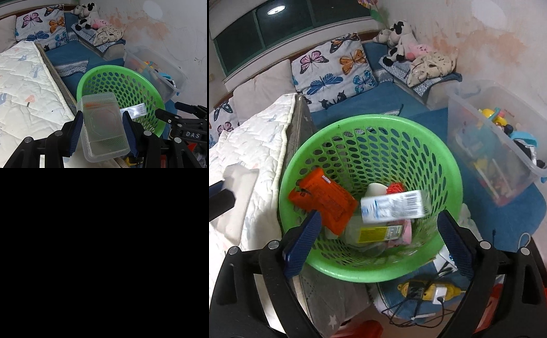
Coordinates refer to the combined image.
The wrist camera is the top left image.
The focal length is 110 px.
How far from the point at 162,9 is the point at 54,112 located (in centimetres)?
94.3

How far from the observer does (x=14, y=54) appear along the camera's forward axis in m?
0.32

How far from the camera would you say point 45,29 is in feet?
2.79

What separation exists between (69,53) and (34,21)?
51.3cm

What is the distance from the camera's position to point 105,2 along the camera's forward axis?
0.96 metres

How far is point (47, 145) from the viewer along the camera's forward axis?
5.7cm

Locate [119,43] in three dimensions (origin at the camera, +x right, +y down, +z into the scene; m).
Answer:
(0.148, -0.378, 0.937)

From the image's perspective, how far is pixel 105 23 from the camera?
3.287 feet

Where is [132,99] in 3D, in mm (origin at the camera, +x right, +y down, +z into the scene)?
(115, 60, 415)

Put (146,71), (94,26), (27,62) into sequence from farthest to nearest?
(94,26) → (146,71) → (27,62)

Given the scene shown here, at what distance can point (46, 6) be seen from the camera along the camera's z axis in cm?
118.0

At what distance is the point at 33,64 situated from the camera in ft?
0.98

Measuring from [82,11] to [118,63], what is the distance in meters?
0.78

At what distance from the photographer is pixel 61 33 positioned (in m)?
1.01

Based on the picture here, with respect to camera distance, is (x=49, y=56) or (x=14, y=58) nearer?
(x=14, y=58)

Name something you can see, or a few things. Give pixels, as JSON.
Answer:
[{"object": "white quilted mattress", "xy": [7, 90]}, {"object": "clear plastic food container", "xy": [104, 128]}, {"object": "green mesh wastebasket", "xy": [120, 93]}]

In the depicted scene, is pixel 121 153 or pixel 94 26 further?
pixel 94 26

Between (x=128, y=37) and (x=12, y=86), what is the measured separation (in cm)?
99.7
